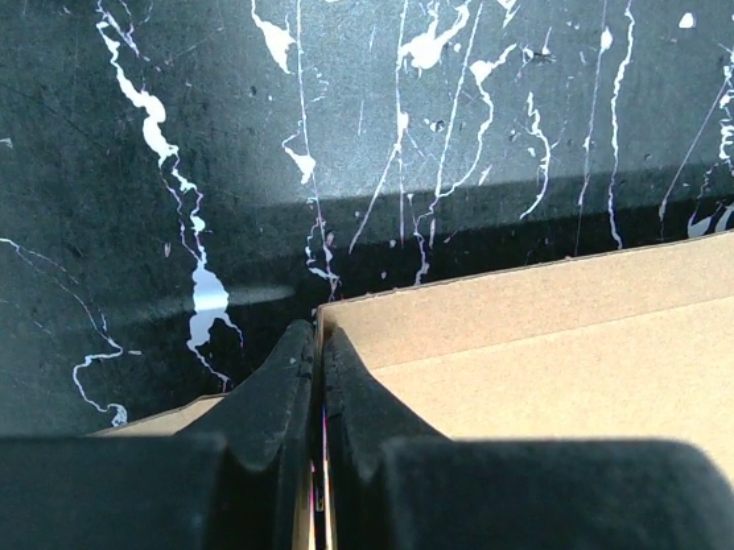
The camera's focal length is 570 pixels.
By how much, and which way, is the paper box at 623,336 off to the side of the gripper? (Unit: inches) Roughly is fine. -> Right by 4 inches.
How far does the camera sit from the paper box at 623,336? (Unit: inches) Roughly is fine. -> 7 inches.
